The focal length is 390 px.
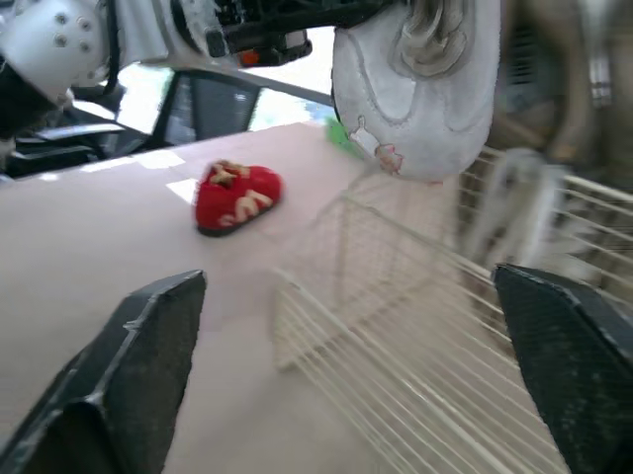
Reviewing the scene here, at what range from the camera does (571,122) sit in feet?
0.669

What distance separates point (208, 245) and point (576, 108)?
37.0cm

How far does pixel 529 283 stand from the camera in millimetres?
83

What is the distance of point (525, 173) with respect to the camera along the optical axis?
0.207 m

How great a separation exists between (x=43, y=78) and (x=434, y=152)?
234 mm

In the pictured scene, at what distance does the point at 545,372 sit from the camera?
3.02 inches

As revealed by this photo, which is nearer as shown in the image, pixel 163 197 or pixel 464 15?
pixel 464 15

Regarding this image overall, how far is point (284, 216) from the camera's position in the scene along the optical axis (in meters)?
0.506

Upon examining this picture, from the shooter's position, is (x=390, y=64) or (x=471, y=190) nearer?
(x=390, y=64)

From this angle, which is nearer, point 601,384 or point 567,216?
point 601,384

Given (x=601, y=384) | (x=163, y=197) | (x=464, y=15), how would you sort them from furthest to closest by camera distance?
(x=163, y=197), (x=464, y=15), (x=601, y=384)

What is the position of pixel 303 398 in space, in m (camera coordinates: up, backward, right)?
(-0.119, -0.288, -0.009)

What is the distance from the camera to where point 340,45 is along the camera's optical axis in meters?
0.181

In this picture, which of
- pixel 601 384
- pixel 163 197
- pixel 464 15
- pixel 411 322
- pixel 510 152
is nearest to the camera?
pixel 601 384

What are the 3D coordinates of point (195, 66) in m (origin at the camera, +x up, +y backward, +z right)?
(0.116, -0.257, -0.081)

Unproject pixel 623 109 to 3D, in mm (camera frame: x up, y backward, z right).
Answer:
(61, -179, 145)

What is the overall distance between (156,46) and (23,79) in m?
0.080

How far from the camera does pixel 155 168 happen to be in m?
0.607

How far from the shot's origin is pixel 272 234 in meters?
0.472

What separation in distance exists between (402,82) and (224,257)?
313 mm

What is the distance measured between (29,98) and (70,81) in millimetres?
26

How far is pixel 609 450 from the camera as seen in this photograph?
61 millimetres

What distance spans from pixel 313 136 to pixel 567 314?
28.77 inches
